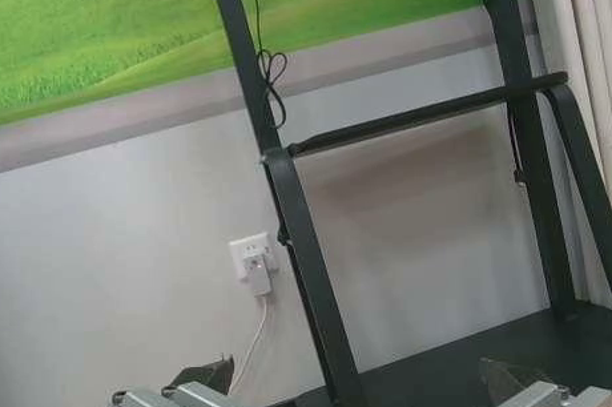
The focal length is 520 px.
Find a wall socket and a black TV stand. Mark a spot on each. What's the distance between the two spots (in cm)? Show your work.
Wall socket: pixel (242, 249), depth ≈ 110.1 cm
Black TV stand: pixel (583, 345), depth ≈ 100.4 cm
Offset in the image plane ≈ 69.9 cm
Depth offset = 110.1 − 100.4 = 9.7 cm
Distance = √(offset in the image plane² + depth offset²) = √(69.9² + 9.7²) = 70.6 cm
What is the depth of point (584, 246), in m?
1.139
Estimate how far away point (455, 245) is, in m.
1.187
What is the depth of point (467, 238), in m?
1.190
